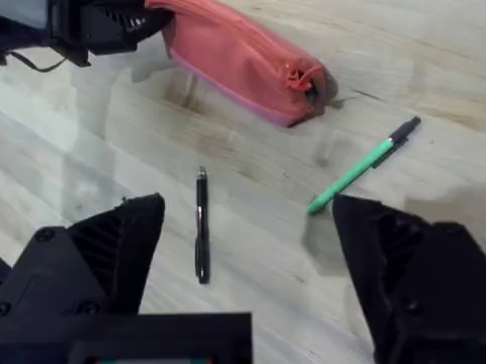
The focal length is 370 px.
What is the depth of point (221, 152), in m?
0.460
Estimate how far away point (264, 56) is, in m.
0.346
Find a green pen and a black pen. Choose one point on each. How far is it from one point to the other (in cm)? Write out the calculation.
Green pen: pixel (362, 166), depth ≈ 37.7 cm
Black pen: pixel (204, 224), depth ≈ 45.8 cm
Offset in the image plane ≈ 18.5 cm
Depth offset = 45.8 - 37.7 = 8.1 cm
Total distance = √(offset in the image plane² + depth offset²) = √(18.5² + 8.1²) = 20.2 cm
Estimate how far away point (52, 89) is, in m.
0.603
